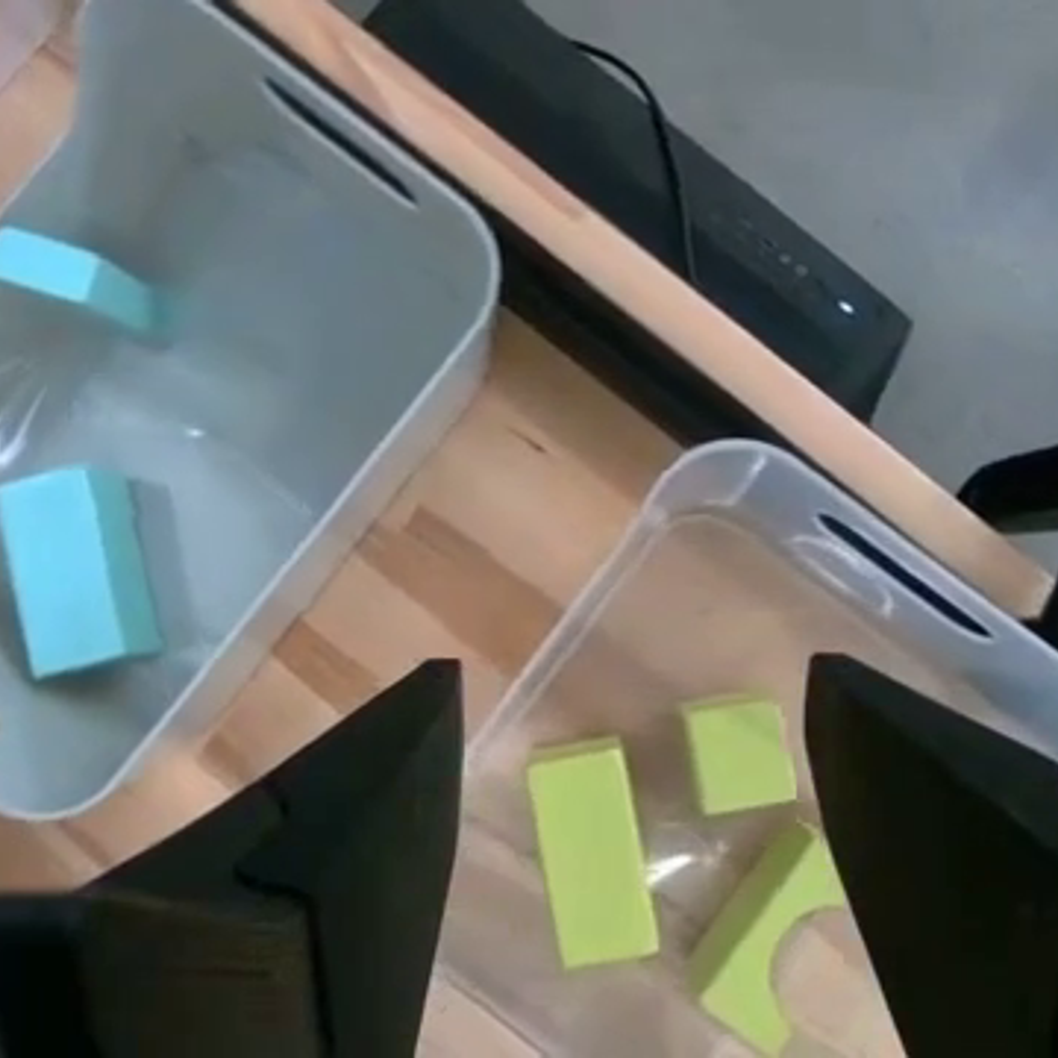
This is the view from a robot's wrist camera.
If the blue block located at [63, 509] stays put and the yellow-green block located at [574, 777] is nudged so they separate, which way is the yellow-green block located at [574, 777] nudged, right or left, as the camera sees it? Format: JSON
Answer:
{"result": "right"}
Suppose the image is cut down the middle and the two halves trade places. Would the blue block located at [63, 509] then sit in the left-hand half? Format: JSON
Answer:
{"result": "no"}
